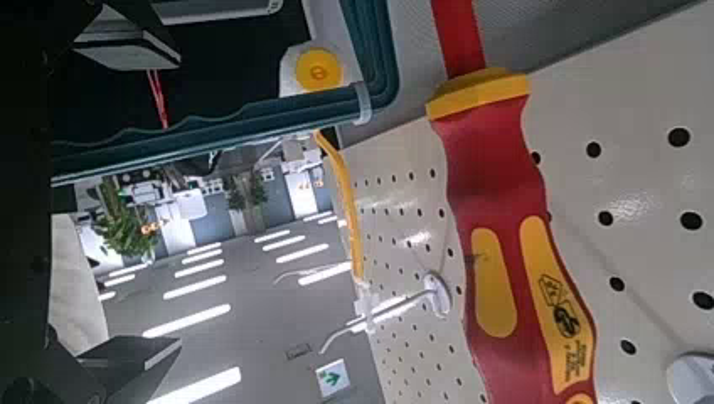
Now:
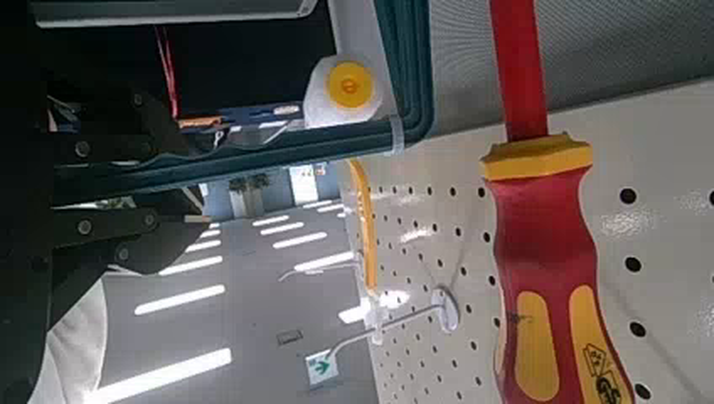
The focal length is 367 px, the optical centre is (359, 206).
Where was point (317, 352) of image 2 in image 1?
[327, 364]
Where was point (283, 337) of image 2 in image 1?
[292, 351]
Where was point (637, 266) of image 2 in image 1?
[609, 220]
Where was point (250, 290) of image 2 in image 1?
[255, 306]
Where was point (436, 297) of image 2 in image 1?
[428, 283]
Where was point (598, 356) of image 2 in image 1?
[554, 286]
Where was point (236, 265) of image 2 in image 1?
[240, 283]
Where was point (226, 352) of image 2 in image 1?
[235, 372]
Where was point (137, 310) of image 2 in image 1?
[144, 335]
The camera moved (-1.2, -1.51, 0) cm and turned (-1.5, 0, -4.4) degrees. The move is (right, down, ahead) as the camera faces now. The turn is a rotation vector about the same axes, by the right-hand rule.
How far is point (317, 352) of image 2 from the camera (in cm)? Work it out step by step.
Same point in image 1: (327, 364)
Lens distortion: small
Corrected for the turn = (327, 364) rotated by (1.5, 0, 4.4) degrees = (316, 350)
Shift in y = 350 - 352 = -2 px, too small to triangulate
Estimated depth: about 296.0 cm
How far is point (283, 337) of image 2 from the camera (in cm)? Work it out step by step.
Same point in image 1: (292, 351)
Lens distortion: small
Corrected for the turn = (292, 351) rotated by (1.5, 0, 4.4) degrees = (282, 335)
Shift in y = 335 - 337 = -2 px, too small to triangulate
Estimated depth: about 315.6 cm
